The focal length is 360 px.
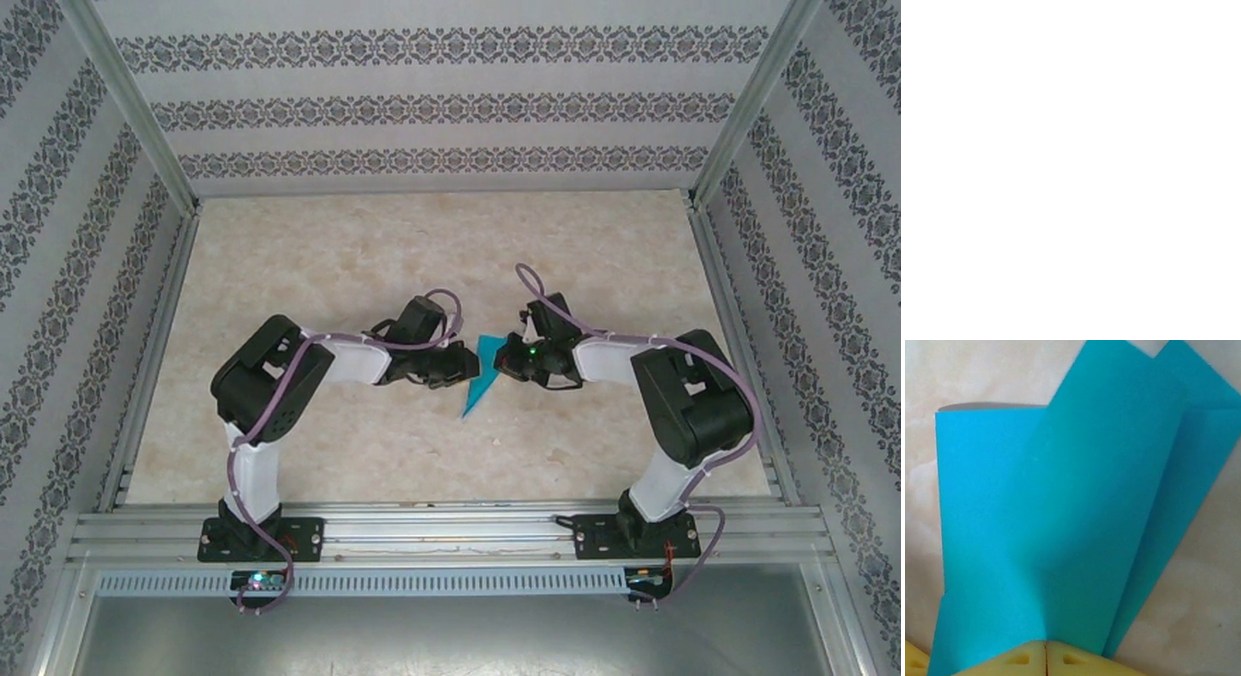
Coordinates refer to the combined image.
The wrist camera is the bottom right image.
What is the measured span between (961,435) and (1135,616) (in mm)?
63

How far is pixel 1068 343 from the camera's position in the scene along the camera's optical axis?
7.6 centimetres

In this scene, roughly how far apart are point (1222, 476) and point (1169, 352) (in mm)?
24

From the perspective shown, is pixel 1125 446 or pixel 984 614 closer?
pixel 1125 446

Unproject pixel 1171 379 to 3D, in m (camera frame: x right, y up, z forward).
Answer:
(0.017, 0.022, 0.064)

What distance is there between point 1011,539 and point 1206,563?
4.5cm

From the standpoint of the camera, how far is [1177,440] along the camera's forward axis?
6.6cm

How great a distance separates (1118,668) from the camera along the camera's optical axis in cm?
7.5

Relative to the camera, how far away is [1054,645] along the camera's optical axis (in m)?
0.085

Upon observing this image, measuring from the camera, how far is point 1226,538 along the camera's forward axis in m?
0.066

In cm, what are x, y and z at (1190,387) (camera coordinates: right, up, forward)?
(2.0, 2.1, 6.4)

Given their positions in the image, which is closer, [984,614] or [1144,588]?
[1144,588]

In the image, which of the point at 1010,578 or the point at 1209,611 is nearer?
the point at 1209,611

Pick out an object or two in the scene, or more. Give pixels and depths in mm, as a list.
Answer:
- plane [1053, 522]: 81 mm

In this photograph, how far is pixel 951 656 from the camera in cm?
11.0

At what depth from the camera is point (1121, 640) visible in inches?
3.13

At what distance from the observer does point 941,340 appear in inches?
3.76
